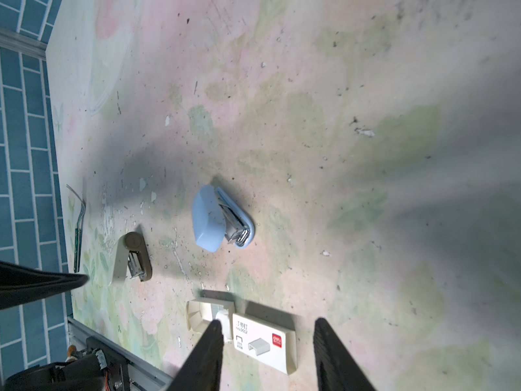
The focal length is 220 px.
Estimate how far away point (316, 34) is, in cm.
15.1
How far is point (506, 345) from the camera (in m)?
0.104
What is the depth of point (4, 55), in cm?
60.5
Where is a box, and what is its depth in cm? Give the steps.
Pixel: (264, 341)
Edge pixels: (233, 333), (296, 354)
Size in the image = √((296 - 233)² + (354 - 333)²) = 66 px
Actual size ≈ 5.6 cm
Depth = focal length · actual size / size in the image = 220 · 5.6 / 66 = 18.7 cm
